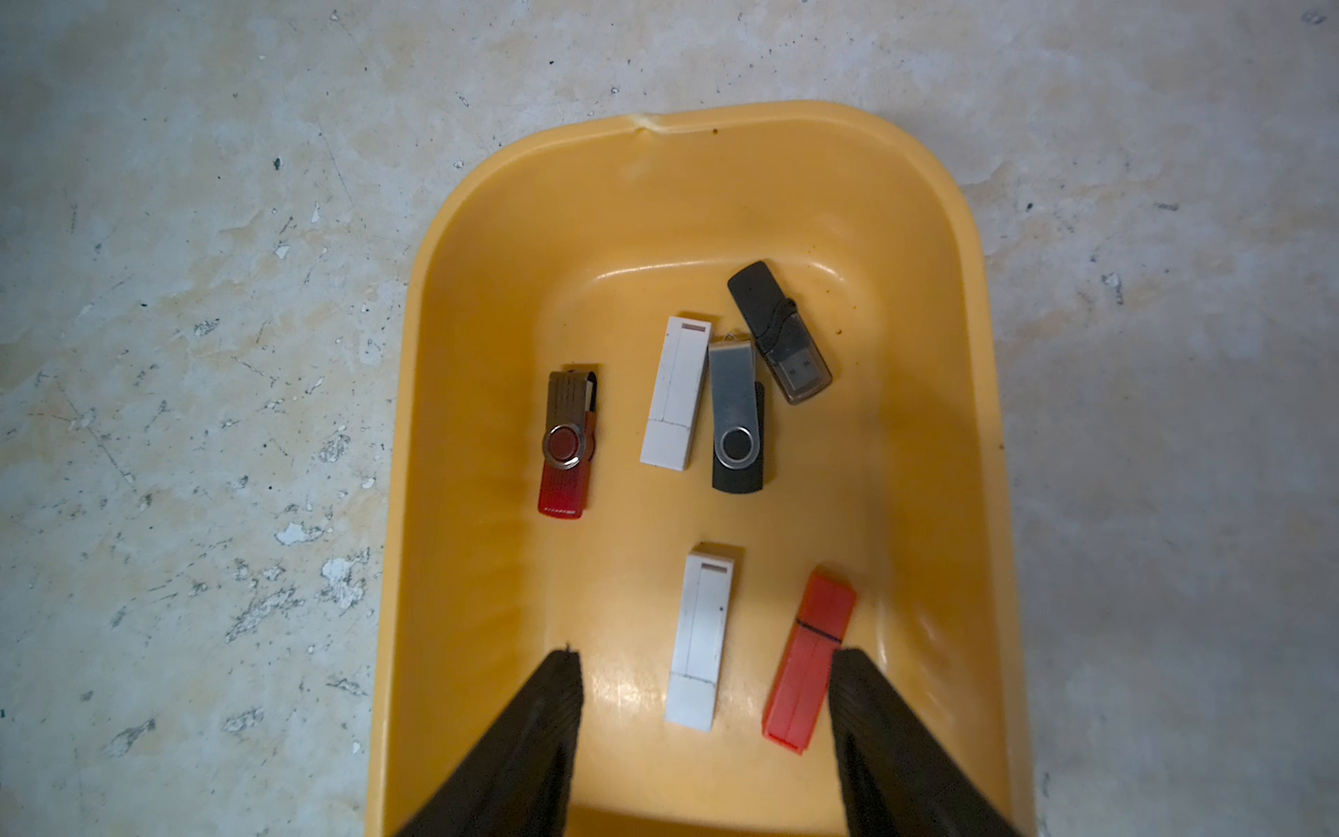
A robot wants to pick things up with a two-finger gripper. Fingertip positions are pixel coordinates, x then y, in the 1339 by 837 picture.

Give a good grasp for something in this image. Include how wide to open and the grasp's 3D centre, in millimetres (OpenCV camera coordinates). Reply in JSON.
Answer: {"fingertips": [[646, 624], [755, 651]], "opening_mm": 42, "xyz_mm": [7, 80, 179]}

